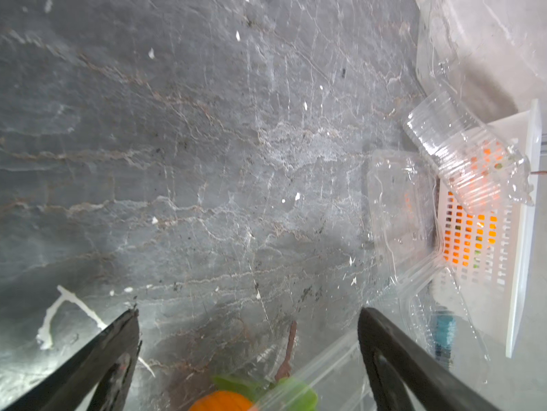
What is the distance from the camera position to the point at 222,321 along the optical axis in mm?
151

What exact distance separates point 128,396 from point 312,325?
153mm

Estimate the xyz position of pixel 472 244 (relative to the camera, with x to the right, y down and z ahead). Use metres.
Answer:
(0.310, 0.056, 0.396)

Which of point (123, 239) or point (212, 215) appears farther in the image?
point (212, 215)

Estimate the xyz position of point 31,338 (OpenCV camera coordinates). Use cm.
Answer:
(-10.0, 5.2, 8.8)

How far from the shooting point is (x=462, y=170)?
15.95 inches

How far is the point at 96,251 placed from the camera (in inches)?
3.93

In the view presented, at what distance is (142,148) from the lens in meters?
0.109

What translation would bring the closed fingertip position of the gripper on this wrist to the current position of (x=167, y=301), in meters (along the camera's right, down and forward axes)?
(-0.050, 0.003, 0.029)

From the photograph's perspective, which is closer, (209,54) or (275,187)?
(209,54)

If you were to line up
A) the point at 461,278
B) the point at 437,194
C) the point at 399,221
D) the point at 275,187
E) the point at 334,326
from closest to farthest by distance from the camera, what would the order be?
the point at 275,187, the point at 334,326, the point at 399,221, the point at 461,278, the point at 437,194

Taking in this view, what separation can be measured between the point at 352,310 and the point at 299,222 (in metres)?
0.139

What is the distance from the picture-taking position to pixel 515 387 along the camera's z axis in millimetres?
567

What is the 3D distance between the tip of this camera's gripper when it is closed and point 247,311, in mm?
73

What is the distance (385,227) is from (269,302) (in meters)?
0.199

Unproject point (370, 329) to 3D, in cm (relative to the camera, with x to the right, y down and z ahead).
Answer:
(3.7, 4.4, 9.4)

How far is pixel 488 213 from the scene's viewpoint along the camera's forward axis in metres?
0.377

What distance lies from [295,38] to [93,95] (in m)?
0.144

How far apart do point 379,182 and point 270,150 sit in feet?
0.580

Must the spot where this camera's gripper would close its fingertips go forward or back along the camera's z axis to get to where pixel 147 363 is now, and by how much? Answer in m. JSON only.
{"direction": "forward", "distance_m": 0.024}

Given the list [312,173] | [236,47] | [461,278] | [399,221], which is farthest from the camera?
[461,278]

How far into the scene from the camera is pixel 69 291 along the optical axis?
0.094 metres

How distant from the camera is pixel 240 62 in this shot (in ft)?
0.467

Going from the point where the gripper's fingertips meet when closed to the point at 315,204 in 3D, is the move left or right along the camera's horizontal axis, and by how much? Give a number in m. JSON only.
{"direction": "right", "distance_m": 0.045}

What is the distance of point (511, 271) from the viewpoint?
1.161 ft

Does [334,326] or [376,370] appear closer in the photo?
[376,370]

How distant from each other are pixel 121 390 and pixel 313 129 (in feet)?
0.626
